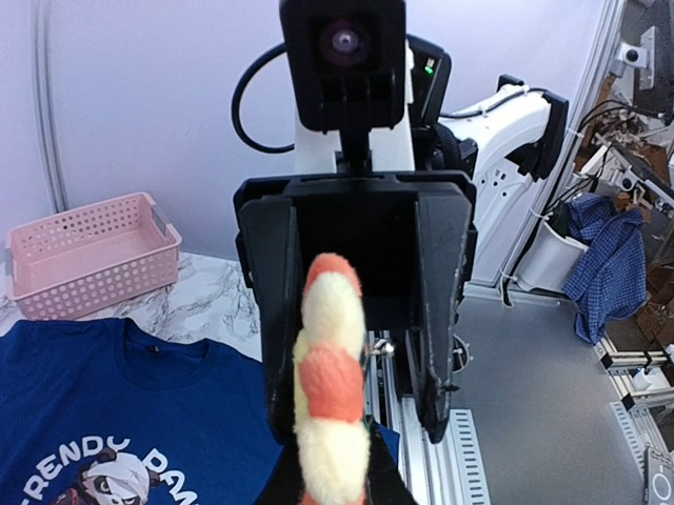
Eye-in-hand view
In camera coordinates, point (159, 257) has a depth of 52 cm.
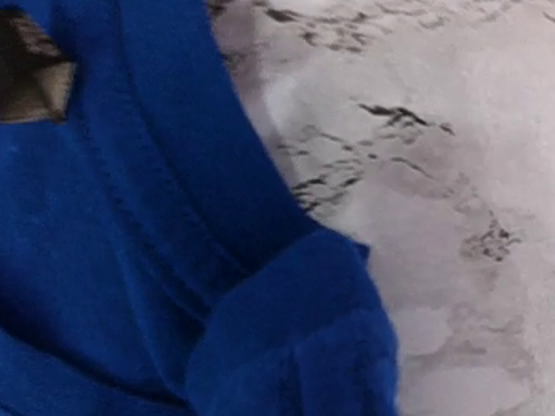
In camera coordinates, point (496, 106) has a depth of 9 cm.
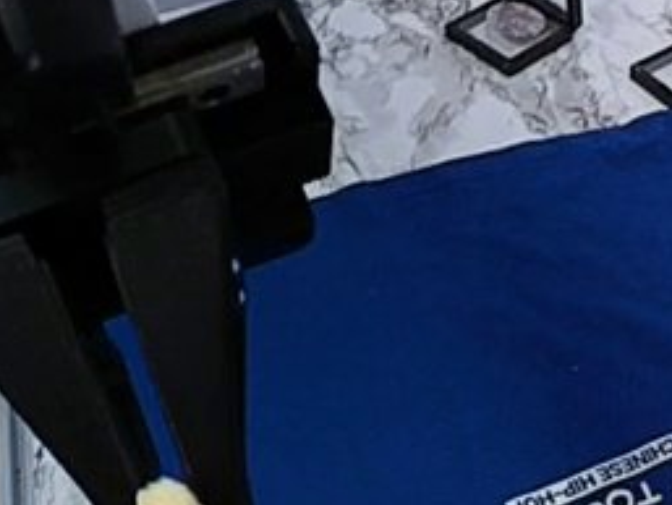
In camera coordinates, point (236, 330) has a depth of 14 cm.
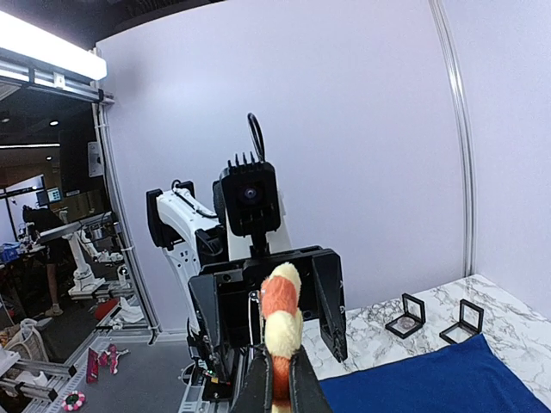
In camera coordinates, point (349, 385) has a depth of 50 cm.
